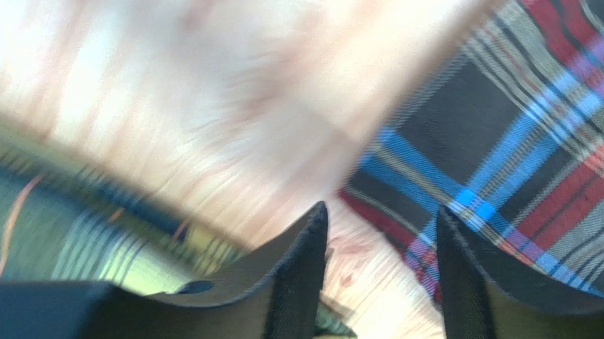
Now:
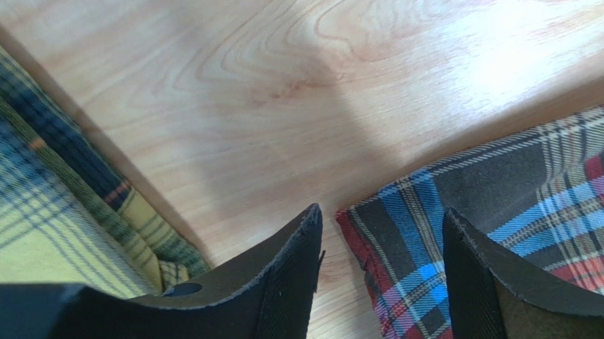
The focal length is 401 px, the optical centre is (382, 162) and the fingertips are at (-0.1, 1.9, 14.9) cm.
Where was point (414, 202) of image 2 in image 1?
[393, 159]
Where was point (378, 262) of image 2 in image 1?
[391, 221]
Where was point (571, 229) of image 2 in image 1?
[567, 125]
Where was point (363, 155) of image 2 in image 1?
[334, 135]
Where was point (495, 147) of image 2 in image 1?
[434, 82]
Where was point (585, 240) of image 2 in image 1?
[586, 131]
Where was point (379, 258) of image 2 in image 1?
[390, 217]
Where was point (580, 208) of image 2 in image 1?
[568, 101]
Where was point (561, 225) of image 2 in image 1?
[557, 125]
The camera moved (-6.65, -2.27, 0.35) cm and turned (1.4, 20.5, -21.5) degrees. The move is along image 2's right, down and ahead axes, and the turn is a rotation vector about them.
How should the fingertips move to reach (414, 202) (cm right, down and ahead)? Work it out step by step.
Match in image 1: (393, 159)
Lens distortion: small
With the camera's turn undone = (393, 159) rotated by (-1.4, -20.5, 21.5) degrees = (247, 145)
Shift in x = 247 − 414 = -167 px
Pixels from centre = 247 − 382 = -135 px
Depth = (focal length × move right − pixels from centre × move ahead) ÷ shift = (401 × (-6.65) − (-135) × 0.35) ÷ (-167) = (-2666.65 − (-47.25)) ÷ (-167) = -2619.4 ÷ (-167) = 15.7 cm
Right of the camera = (x − centre x) × depth ÷ focal length = (414 − 382) × 15.7 ÷ 401 = 1.3 cm
Down from the camera = (y − centre y) × depth ÷ focal length = (202 − 162) × 15.7 ÷ 401 = 1.6 cm
From the fingertips = (right, down, depth) − fingertips = (1.3, 1.6, 15.7) − (-0.1, 1.9, 14.9) = (1.4, -0.3, 0.8) cm
If I closed now, would that point be between the fingertips? maybe
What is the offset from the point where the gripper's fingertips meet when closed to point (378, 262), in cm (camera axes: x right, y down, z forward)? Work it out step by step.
Match in image 1: (391, 221)
Lens distortion: small
With the camera's turn undone = (391, 221) rotated by (-1.4, -20.5, 21.5) degrees = (219, 206)
Shift in x = 219 − 378 = -159 px
Pixels from centre = 219 − 382 = -163 px
Depth = (focal length × move right − pixels from centre × move ahead) ÷ shift = (401 × (-6.65) − (-163) × 0.35) ÷ (-159) = (-2666.65 − (-57.05)) ÷ (-159) = -2609.6 ÷ (-159) = 16.4 cm
Right of the camera = (x − centre x) × depth ÷ focal length = (378 − 382) × 16.4 ÷ 401 = -0.2 cm
Down from the camera = (y − centre y) × depth ÷ focal length = (262 − 162) × 16.4 ÷ 401 = 4.1 cm
From the fingertips = (right, down, depth) − fingertips = (-0.2, 4.1, 16.4) − (-0.1, 1.9, 14.9) = (-0.1, 2.2, 1.5) cm
If I closed now, would that point be between the fingertips? no
